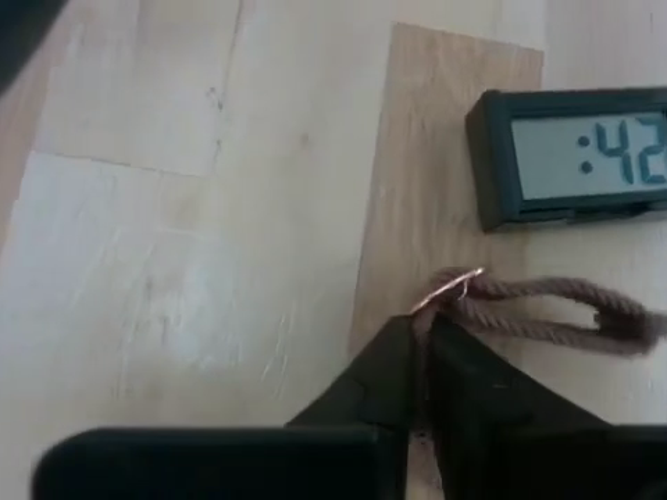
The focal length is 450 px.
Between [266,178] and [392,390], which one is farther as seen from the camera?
[266,178]

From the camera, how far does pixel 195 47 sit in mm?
127

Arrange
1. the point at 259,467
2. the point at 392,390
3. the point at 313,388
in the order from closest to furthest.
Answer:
the point at 259,467 → the point at 392,390 → the point at 313,388

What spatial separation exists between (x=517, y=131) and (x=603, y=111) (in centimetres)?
2.6

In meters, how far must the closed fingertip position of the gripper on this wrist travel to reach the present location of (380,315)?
0.013

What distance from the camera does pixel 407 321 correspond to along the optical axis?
10.1 cm

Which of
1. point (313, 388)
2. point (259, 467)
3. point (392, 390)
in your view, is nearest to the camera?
point (259, 467)

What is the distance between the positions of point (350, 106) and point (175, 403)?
89 mm

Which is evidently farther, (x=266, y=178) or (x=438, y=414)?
(x=266, y=178)

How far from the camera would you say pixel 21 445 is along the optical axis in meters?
0.111

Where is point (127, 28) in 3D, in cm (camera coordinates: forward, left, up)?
(12.8, 5.6, 6.0)

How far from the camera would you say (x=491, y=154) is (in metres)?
0.111

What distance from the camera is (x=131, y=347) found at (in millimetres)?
114

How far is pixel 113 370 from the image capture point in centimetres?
11.3

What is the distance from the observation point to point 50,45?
0.126 metres

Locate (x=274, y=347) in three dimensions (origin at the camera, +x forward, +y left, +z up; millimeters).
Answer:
(115, 14, -25)

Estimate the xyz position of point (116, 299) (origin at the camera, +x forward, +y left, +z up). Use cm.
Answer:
(11.6, 5.3, -1.2)

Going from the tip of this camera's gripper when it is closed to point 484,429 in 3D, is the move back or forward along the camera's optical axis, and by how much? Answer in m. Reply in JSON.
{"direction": "back", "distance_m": 0.047}

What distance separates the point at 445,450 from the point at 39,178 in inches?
4.59

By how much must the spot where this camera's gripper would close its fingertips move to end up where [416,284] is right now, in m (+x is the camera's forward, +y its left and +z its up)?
(0.010, -0.001, 0.011)

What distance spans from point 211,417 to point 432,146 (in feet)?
0.298

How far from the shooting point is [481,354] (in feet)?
0.261

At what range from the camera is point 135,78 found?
125 millimetres

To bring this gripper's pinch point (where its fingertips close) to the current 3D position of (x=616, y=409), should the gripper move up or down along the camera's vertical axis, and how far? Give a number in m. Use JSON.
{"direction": "down", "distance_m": 0.023}

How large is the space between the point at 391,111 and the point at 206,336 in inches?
3.05

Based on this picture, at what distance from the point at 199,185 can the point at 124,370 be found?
4.9 centimetres

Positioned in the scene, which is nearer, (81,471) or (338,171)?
(81,471)
